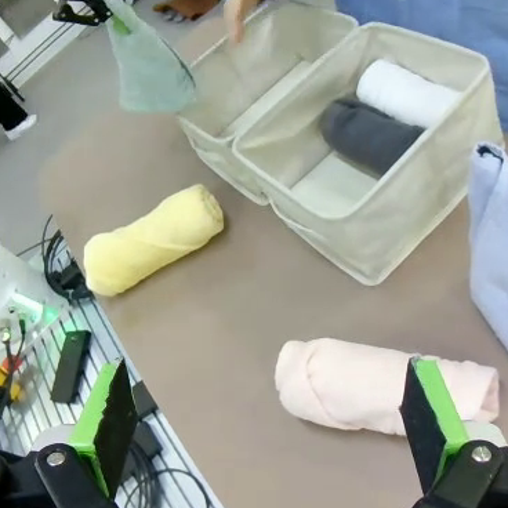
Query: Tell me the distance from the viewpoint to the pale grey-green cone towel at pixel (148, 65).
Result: Roughly 65.4 centimeters.
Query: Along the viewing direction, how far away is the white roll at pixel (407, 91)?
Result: Roughly 61.0 centimeters.
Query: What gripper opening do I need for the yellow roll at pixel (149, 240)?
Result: Roughly 8.2 centimeters.
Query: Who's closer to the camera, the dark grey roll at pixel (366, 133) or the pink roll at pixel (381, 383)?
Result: The pink roll.
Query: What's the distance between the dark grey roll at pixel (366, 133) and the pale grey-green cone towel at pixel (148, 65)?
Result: Roughly 30.9 centimeters.
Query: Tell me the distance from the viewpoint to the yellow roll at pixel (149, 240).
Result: Roughly 71.1 centimeters.
